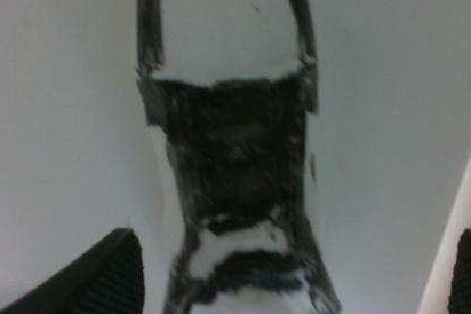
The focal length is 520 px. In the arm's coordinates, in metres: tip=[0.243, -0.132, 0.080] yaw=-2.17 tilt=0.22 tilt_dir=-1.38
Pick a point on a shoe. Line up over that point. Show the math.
Shoe: pixel (232, 140)
Spot straight below the gripper: (289, 256)
Offset right in the picture ≈ -0.013 m
Offset up in the picture ≈ 0.028 m
Picture right, in the arm's axes = (cos(yaw), sin(yaw)) = (cos(-2.17), sin(-2.17)) = (-0.564, -0.826)
Picture up, in the arm's axes = (-sin(yaw), cos(yaw)) = (0.826, -0.564)
Move = offset right * picture right + offset up * picture up = -0.013 * (-0.564, -0.826) + 0.028 * (0.826, -0.564) = (0.030, -0.005) m
Goal = tip + move = (0.243, -0.132) + (0.030, -0.005) = (0.273, -0.137) m
Distance to move = sqrt(0.030^2 + (-0.005)^2) = 0.030 m
Lined up before the move (within 0.02 m)? 0.030 >= 0.02, so no
